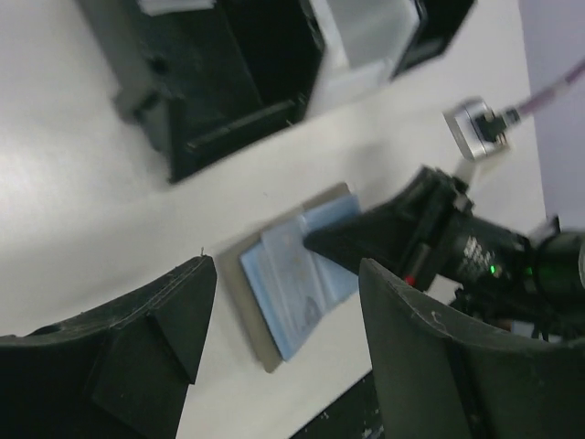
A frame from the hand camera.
**Which is closer to the camera if you compare the black-and-white three-compartment tray @ (239, 123) and the spot at (171, 365)?**
spot at (171, 365)

**What's the z-distance of the spot at (127, 168) from the camera? (Unit: millimetres)**
232

**The spot at (261, 299) and the spot at (307, 50): which is further from the camera?**
spot at (261, 299)

**From where this photo was taken, how far away is the spot at (54, 123)? (Unit: millimetres)**
208

**Where along the depth axis is the spot at (548, 110), counting from the camera? (Unit: millimetres)**
664

**Estimate depth: the spot at (398, 329). (Unit: millimetres)**
88

